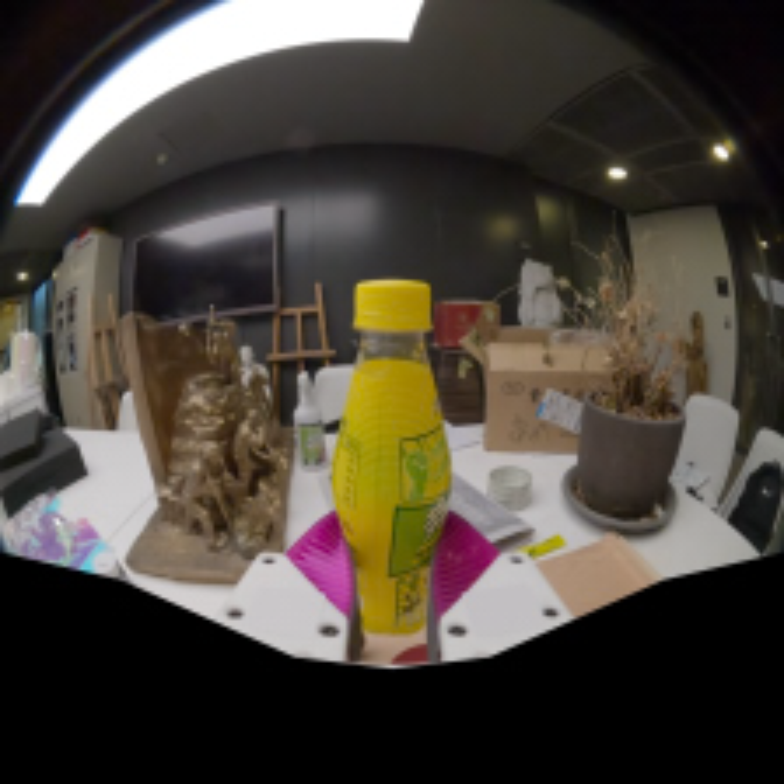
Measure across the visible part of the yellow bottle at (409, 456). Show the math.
Actual size ≈ 4.1 cm
Endpoints: (337, 456), (449, 456)
Size in pixels = 449 − 337 = 112 px
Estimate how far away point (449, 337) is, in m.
1.957
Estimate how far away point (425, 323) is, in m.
0.103
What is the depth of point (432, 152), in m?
2.066
